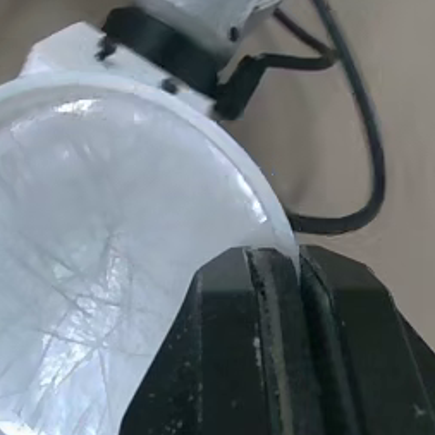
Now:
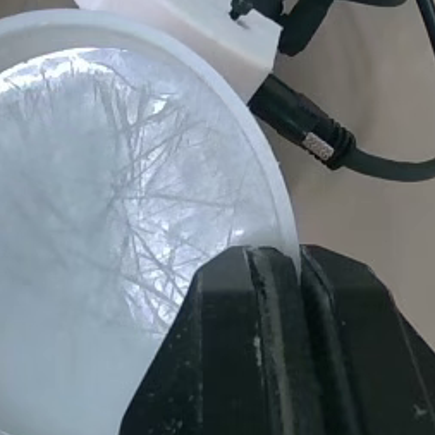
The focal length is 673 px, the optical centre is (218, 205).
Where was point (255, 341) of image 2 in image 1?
on the gripper
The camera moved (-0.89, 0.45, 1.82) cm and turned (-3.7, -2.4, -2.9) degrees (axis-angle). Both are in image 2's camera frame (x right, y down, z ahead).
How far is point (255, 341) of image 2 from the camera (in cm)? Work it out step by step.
In image 1: it moves with the camera, so can't triangulate
Depth by eye ≈ 6.9 cm
